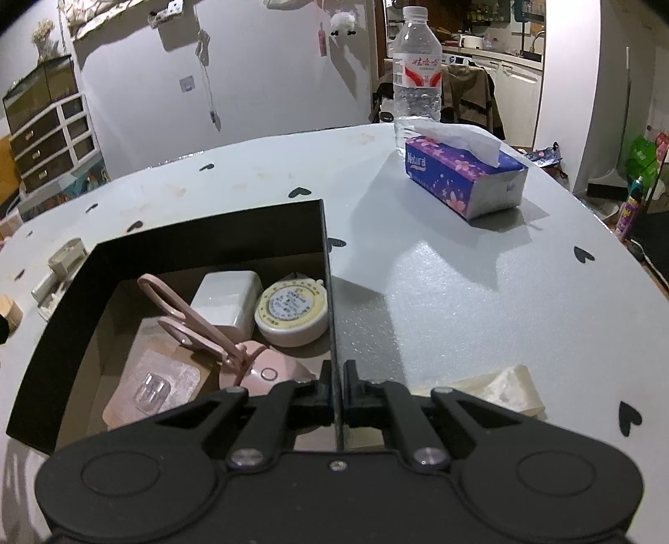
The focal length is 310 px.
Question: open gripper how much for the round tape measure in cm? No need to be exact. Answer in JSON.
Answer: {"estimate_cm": 5}

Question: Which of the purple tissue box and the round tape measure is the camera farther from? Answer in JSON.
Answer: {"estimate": "purple tissue box"}

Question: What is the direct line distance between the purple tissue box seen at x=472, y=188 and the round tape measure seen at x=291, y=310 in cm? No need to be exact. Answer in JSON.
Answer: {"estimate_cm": 19}

